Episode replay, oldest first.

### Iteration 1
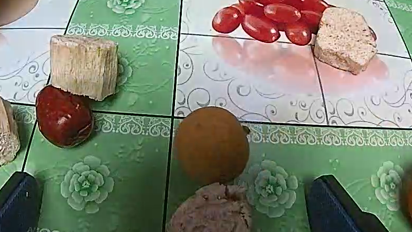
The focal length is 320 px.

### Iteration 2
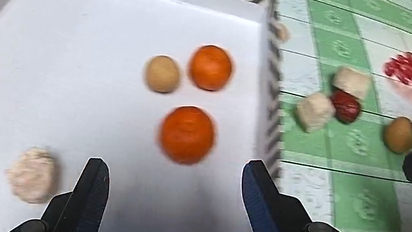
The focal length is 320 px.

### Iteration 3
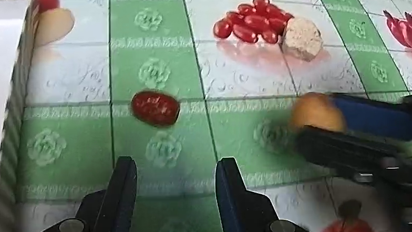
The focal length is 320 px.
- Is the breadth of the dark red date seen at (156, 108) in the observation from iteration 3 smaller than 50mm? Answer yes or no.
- yes
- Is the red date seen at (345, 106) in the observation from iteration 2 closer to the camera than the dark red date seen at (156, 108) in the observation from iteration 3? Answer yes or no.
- no
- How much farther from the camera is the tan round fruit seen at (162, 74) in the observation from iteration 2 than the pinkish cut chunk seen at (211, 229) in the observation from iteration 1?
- 116mm
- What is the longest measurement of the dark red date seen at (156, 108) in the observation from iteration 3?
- 29mm
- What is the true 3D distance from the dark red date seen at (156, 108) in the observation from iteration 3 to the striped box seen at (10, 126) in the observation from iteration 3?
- 81mm
